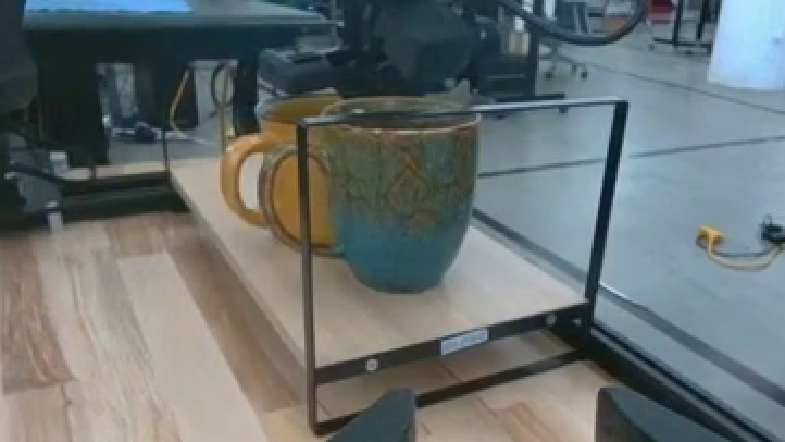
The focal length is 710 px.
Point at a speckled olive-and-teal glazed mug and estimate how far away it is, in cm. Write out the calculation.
Location: (401, 164)
Opposite edges: (331, 195), (472, 195)
Size in pixels = 472 - 331 = 141 px
Real size ≈ 9.0 cm
Depth = focal length * real size / size in pixels = 710 * 9.0 / 141 = 45.3 cm
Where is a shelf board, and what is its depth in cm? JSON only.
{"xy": [496, 288], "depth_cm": 49.9}
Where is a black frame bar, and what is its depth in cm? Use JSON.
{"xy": [564, 321], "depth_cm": 48.2}
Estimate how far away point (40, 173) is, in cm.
69.0
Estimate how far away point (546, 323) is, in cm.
47.4
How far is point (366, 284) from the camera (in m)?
0.48
